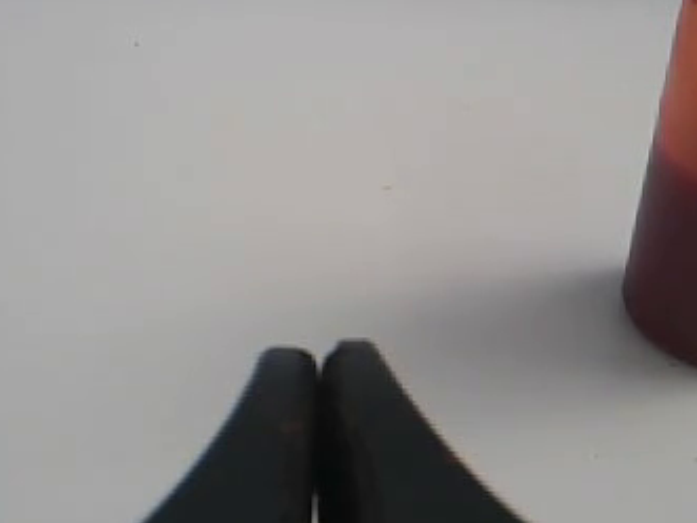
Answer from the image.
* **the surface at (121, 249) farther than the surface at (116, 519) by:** 4 in
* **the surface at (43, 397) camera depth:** 14 in
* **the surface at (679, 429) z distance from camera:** 14 in
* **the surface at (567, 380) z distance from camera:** 15 in
